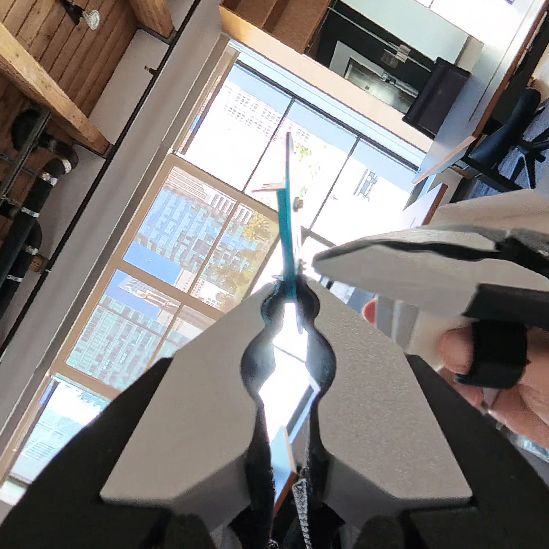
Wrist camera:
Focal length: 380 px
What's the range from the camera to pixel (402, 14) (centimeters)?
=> 372.1
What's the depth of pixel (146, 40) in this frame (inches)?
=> 153.5
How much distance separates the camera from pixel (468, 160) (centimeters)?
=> 215.7
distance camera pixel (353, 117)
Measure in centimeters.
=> 400.5
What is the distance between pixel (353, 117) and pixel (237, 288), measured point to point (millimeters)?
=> 2077
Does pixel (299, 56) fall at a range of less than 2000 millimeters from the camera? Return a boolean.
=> False
